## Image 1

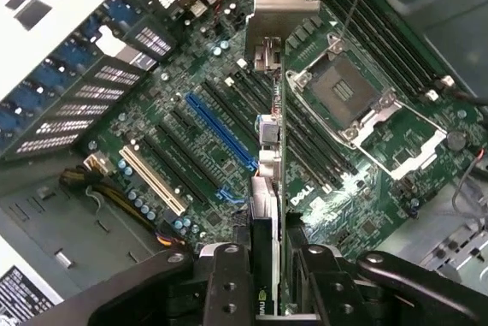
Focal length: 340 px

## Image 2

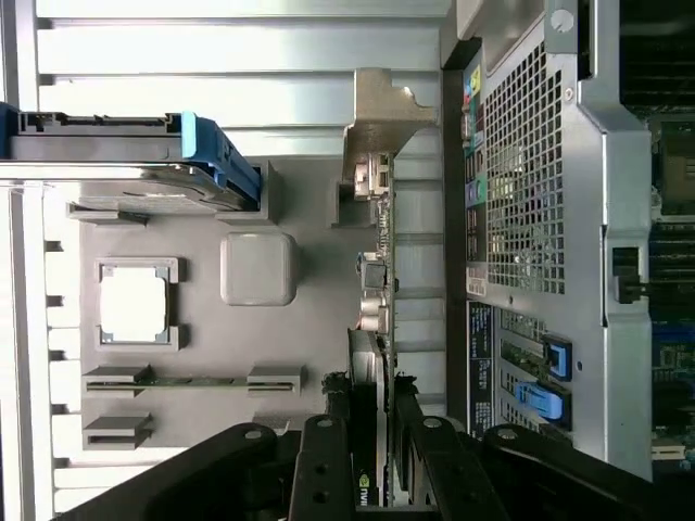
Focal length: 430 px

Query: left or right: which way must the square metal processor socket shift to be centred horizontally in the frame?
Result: Right.
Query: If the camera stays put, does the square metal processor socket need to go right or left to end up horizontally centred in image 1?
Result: Left.
